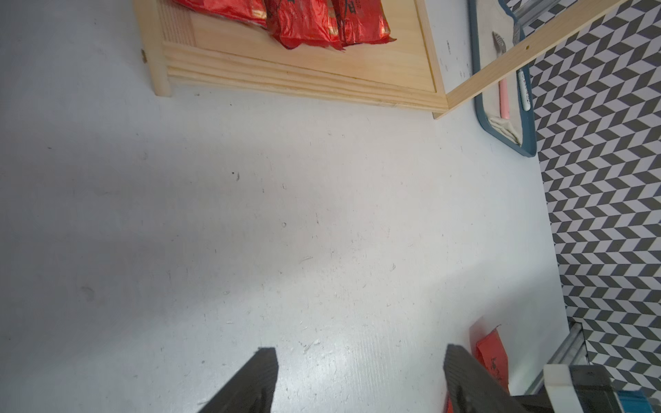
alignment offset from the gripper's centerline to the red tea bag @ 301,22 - Left 1.4 in, then up 5.3 in.
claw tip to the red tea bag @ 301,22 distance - 8.3 in.
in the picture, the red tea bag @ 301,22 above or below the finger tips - Above.
